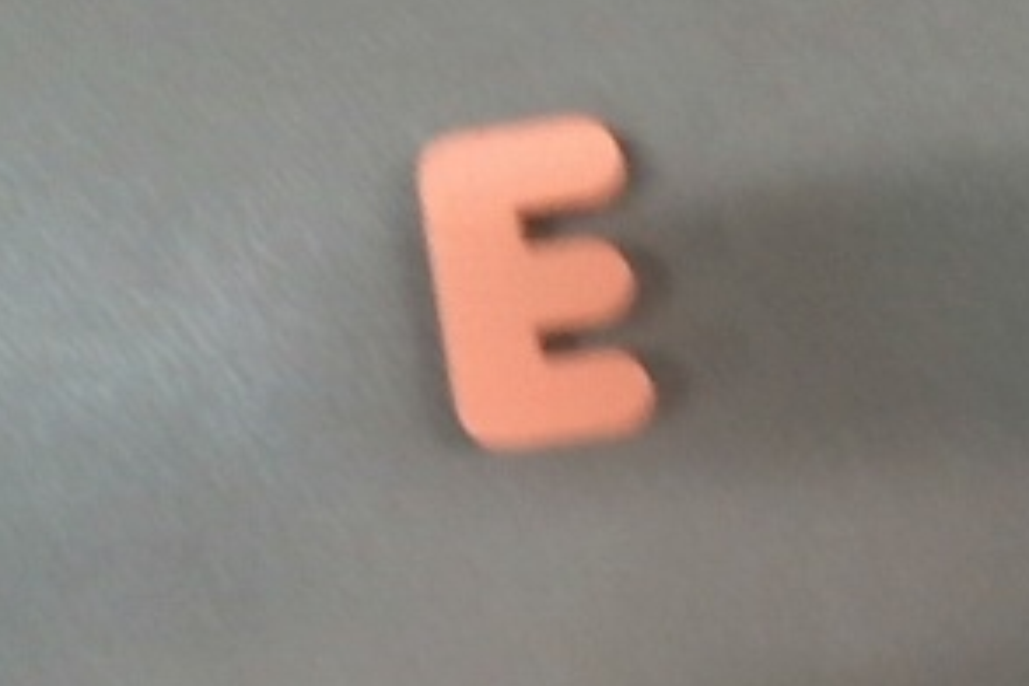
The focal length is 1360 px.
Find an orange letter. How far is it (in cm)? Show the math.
Location: (512, 288)
Opposite edges: (516, 125), (555, 442)
Span in the image = √((555 − 516)² + (442 − 125)²) = 319 px
Real span ≈ 3.3 cm
Distance = focal length × real span ÷ span in the image = 1360 × 3.3 ÷ 319 = 14.1 cm
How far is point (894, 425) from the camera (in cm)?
15.2
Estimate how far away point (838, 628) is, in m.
0.155
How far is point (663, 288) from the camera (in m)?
0.149
